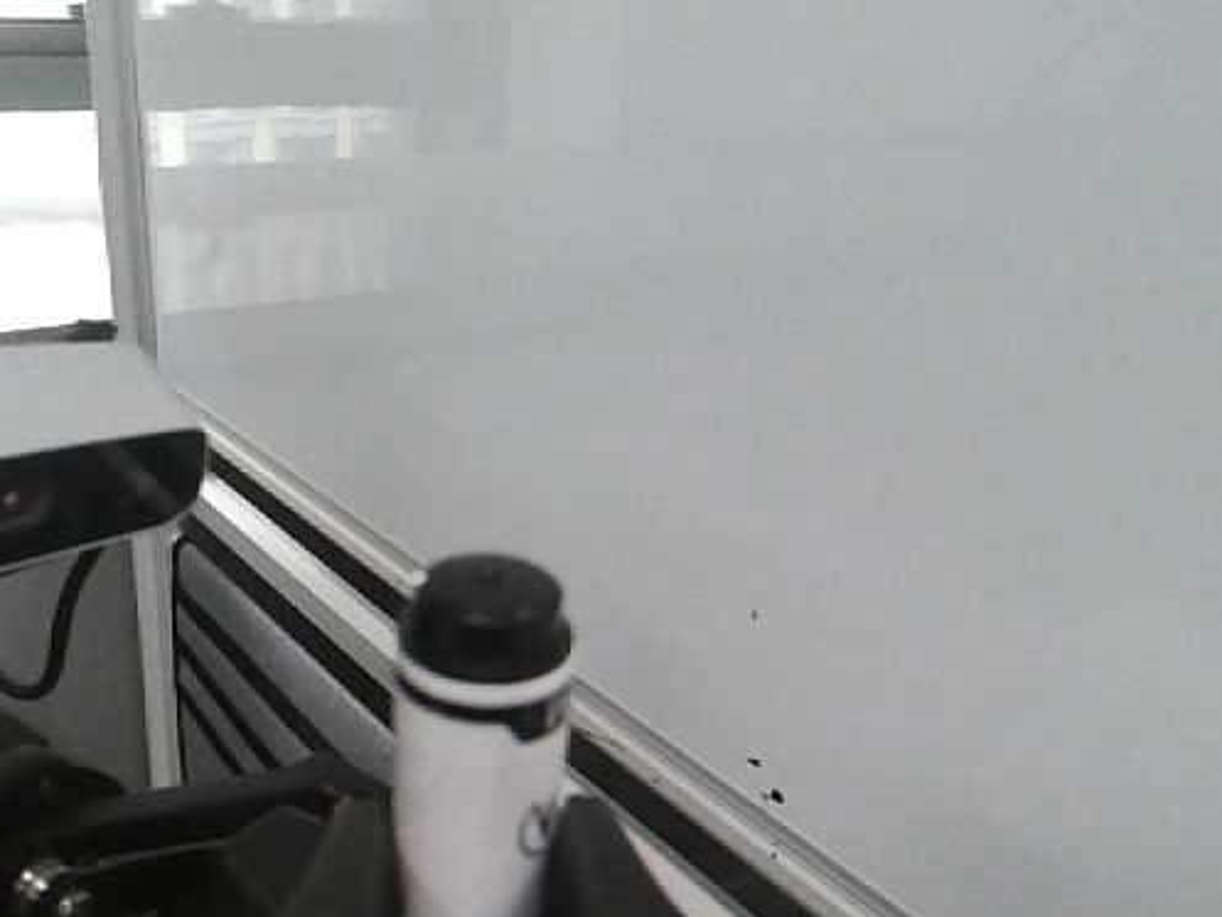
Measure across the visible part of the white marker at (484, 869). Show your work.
Physical span ≈ 1.2 cm
Endpoints: (401, 865), (538, 873)
Apparent span = √((538 − 401)² + (873 − 865)²) = 137 px
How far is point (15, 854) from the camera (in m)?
0.174
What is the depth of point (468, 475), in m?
0.460
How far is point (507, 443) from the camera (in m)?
0.434
